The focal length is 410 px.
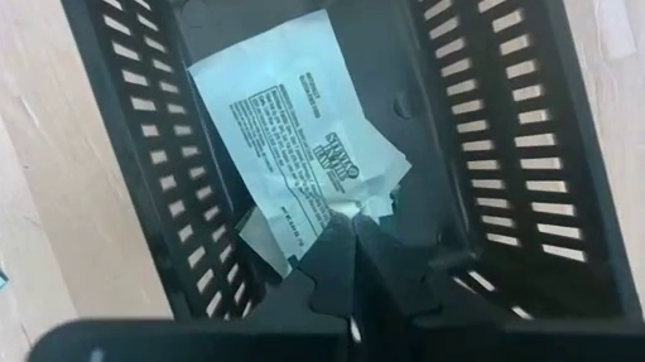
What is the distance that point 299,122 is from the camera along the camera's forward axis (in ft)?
0.472

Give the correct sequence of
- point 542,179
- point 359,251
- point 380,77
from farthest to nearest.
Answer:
point 380,77
point 542,179
point 359,251

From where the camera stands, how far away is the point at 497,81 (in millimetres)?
126

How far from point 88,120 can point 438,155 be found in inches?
4.98

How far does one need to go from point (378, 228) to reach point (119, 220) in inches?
3.72

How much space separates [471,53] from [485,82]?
10 mm

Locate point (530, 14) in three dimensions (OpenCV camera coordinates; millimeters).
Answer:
(55, -44, 109)

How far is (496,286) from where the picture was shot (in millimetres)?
142

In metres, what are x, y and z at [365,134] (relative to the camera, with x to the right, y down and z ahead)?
(0.015, -0.017, 0.149)

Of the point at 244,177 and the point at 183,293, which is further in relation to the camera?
the point at 244,177

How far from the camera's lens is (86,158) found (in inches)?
5.38

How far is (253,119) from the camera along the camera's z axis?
5.53 inches

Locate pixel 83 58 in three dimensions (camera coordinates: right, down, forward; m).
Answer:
(-0.053, -0.027, 0.087)

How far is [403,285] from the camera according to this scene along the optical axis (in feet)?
0.228

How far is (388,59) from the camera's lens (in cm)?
15.1

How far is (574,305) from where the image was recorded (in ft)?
0.400

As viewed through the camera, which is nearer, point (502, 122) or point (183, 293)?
point (183, 293)

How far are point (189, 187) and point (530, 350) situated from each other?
98 millimetres

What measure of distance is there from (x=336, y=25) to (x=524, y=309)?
114 mm

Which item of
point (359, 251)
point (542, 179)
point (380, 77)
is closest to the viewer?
point (359, 251)

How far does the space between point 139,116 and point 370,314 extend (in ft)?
0.232

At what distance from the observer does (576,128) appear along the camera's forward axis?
0.108 metres

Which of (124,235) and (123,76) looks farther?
(124,235)
